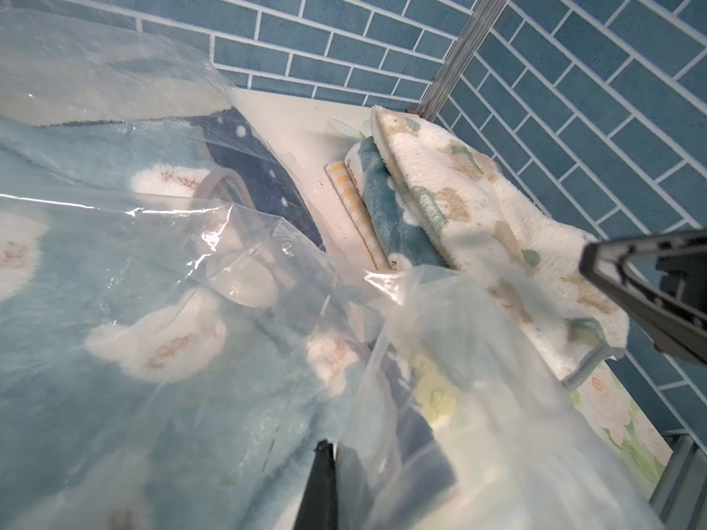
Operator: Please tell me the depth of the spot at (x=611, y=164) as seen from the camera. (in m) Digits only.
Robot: 0.495
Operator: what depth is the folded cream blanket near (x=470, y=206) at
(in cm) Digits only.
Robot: 32.7
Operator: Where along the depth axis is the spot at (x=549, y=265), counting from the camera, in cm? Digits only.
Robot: 36.2
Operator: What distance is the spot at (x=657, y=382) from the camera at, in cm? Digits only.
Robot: 48.8
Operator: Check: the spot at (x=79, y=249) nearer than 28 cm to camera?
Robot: Yes.
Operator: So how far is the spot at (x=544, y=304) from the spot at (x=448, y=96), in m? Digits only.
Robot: 0.542
